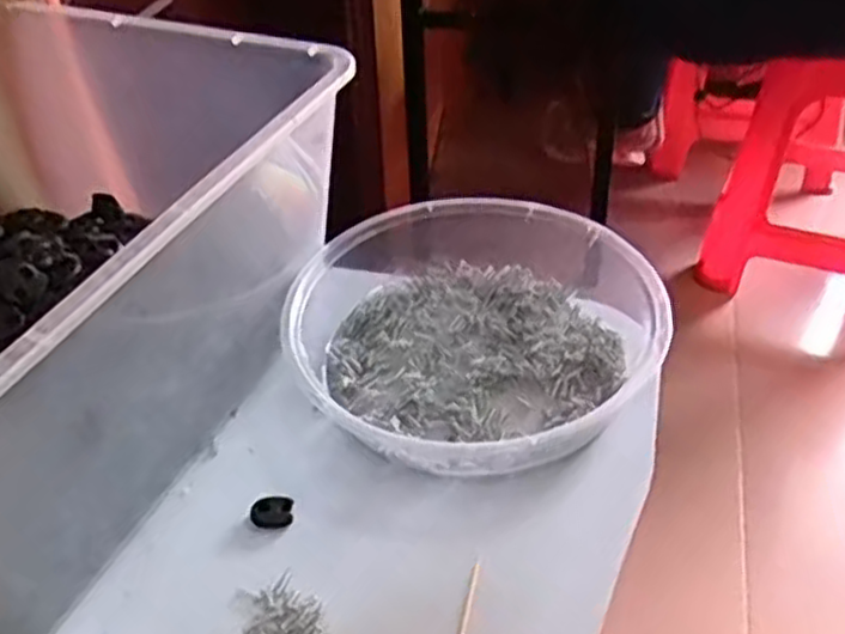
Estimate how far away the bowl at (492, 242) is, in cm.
44.7
